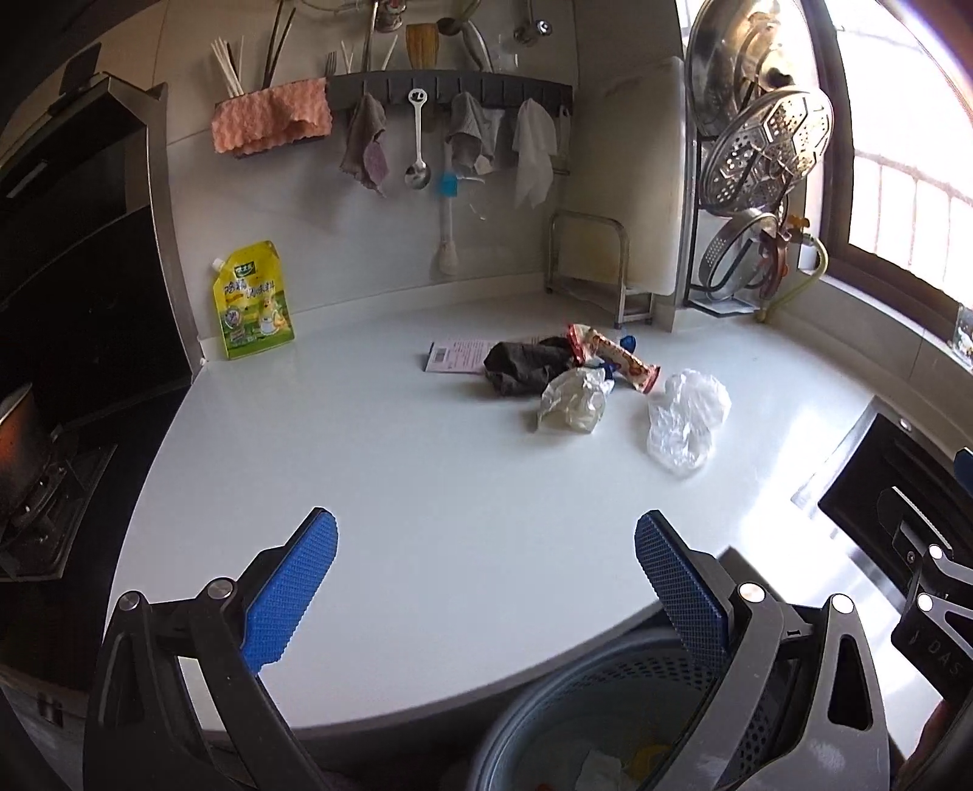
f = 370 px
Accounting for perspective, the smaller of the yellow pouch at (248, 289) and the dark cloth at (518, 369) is the dark cloth.
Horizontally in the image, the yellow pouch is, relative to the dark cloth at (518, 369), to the left.
